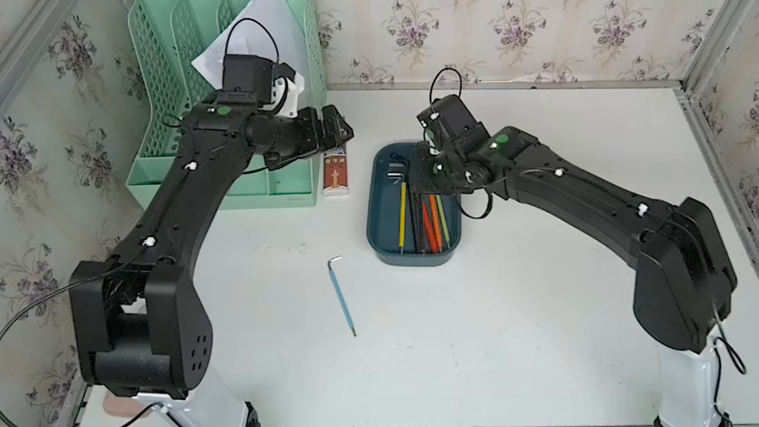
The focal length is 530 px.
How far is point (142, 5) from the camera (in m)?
1.021
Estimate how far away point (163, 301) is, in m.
0.438
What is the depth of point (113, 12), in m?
0.975
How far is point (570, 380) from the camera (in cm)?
82.7
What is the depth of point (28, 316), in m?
0.398
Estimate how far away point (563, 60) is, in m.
1.247
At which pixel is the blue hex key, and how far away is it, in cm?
(336, 288), 92.4 cm
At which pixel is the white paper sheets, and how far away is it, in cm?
(265, 27), 75.5 cm
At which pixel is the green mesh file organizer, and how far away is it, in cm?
(169, 27), 97.5 cm
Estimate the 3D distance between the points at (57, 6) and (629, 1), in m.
1.041
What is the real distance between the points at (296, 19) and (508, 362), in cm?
73.9
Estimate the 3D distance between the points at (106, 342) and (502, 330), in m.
0.595
